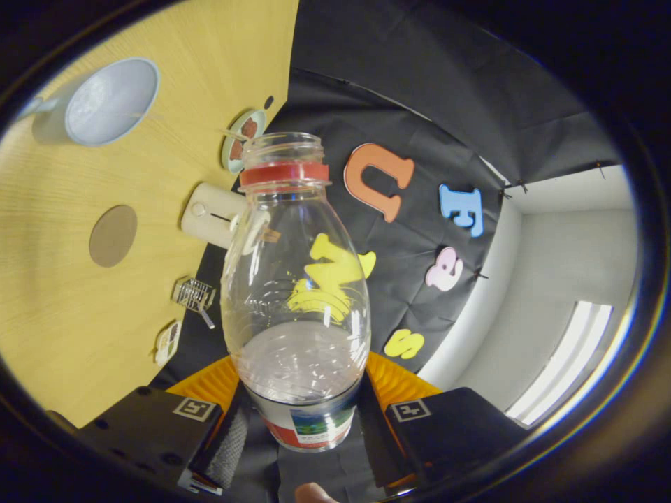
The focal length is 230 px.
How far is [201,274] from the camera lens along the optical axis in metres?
0.712

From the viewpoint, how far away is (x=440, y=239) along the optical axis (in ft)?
3.597

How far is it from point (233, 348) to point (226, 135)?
56.1 cm

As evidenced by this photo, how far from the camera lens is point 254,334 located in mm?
81

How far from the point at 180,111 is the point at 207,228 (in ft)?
0.914

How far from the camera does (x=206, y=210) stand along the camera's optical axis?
40.9 cm

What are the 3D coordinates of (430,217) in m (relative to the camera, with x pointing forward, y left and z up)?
(1.053, -0.473, 0.192)

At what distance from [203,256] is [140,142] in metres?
0.577

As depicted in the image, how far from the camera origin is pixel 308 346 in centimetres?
8.2

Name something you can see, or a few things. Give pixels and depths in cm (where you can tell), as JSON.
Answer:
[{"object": "round white cup", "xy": [110, 100]}, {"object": "long strip light", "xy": [560, 364]}, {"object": "cream rounded box", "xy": [210, 214], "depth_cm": 41.3}, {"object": "bottle", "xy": [296, 293], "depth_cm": 8.1}, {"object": "small wire basket", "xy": [193, 295]}, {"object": "table", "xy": [54, 308]}]

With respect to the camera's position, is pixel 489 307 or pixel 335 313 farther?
pixel 489 307

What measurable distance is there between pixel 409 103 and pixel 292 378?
1162 millimetres

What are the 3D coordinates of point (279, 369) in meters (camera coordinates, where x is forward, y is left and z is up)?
(0.081, 0.021, -0.056)

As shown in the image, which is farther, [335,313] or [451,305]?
[451,305]

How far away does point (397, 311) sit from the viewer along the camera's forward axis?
41.99 inches

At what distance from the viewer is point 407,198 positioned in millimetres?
984

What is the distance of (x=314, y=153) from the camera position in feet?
0.282

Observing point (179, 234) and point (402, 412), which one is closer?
point (402, 412)
